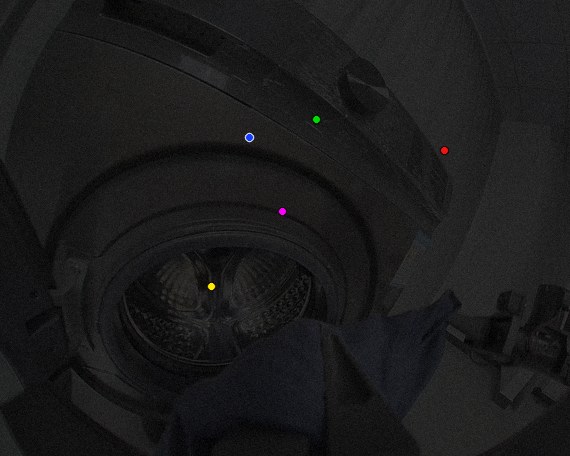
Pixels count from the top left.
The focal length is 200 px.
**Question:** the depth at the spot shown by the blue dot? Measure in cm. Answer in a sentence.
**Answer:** The distance between the lens and the spot shown by the blue dot is 15.2cm.

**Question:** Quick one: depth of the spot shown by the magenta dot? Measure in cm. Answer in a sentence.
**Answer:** The distance from the camera to the spot shown by the magenta dot is 19.8cm.

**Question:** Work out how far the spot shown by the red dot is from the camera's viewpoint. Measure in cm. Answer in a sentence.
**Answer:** The spot shown by the red dot is at a depth of 107.3cm.

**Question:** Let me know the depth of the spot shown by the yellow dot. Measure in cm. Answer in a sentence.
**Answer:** In this image, the depth of the spot shown by the yellow dot is roughly 50.3cm.

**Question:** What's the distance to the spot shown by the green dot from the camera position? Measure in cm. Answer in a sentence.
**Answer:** The distance from the camera to the spot shown by the green dot comes out to 16.2cm.

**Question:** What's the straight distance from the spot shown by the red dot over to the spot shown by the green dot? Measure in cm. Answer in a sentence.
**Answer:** The 3D distance between the spot shown by the red dot and the spot shown by the green dot comes to 149.3cm.

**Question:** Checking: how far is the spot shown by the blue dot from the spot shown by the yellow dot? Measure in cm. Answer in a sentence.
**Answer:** The straight-line distance between the spot shown by the blue dot and the spot shown by the yellow dot is 44.7cm.

